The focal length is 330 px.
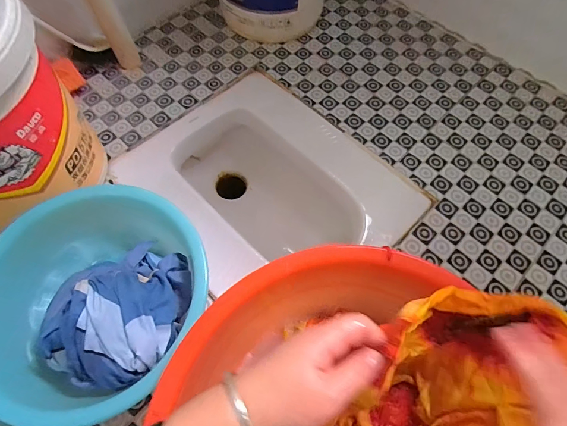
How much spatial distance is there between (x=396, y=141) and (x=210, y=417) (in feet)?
2.001

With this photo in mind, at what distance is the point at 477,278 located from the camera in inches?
21.99

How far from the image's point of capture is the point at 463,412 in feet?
1.307

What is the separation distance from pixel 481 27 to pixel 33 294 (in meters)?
1.047

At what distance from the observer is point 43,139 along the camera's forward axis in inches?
18.55

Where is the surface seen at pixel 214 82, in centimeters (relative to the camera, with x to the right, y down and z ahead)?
(-15.8, -30.1, 76.5)

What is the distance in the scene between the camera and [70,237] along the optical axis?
1.722 ft

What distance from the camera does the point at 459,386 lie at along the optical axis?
41.3cm

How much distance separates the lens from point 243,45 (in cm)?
81.0

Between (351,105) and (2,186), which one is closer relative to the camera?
(2,186)

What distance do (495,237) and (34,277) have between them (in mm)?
765

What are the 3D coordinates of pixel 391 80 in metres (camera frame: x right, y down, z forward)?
(0.249, -0.305, 0.762)

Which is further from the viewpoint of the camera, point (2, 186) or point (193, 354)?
point (2, 186)

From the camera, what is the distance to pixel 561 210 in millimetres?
609

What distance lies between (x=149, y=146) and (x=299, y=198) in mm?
332

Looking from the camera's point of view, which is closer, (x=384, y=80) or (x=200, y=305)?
(x=200, y=305)

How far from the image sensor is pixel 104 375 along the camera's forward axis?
1.312ft

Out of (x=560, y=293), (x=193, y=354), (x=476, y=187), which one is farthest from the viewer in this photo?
(x=476, y=187)

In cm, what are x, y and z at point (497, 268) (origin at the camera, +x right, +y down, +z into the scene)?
(36.6, 9.4, 56.7)

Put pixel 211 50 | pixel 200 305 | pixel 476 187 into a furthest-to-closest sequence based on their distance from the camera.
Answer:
1. pixel 211 50
2. pixel 476 187
3. pixel 200 305

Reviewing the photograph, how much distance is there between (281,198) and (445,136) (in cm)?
36.8

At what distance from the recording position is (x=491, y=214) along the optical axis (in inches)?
24.08

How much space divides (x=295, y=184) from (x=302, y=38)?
1.248ft
